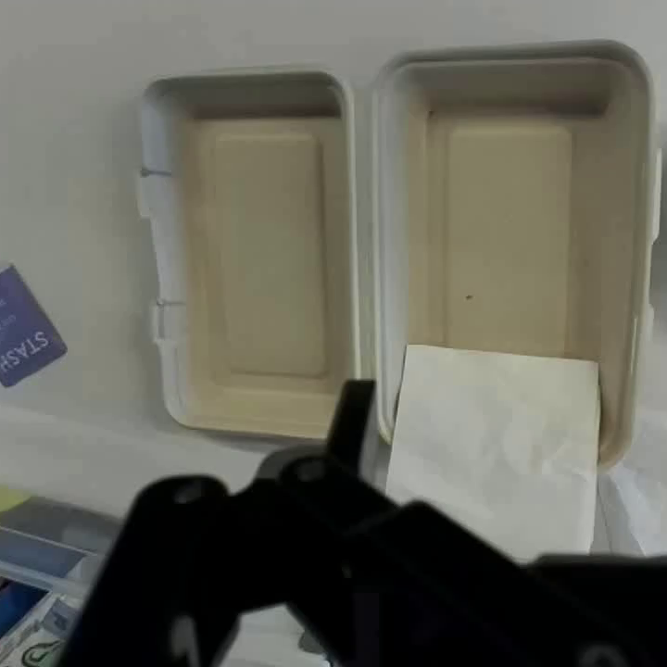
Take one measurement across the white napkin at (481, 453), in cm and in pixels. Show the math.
Real span: about 12.5 cm
Edges: (392, 445), (595, 464)
Span in pixels = sqrt((595 - 392)^2 + (464 - 445)^2) = 204 px
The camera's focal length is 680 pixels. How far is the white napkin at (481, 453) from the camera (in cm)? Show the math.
Depth = focal length * real span / span in pixels = 680 * 12.5 / 204 = 41.7 cm
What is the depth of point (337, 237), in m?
0.444
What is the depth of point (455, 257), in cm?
43.8
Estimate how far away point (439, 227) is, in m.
0.436
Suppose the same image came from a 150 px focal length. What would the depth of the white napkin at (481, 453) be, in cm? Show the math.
Depth = focal length * real span / span in pixels = 150 * 12.5 / 204 = 9.2 cm
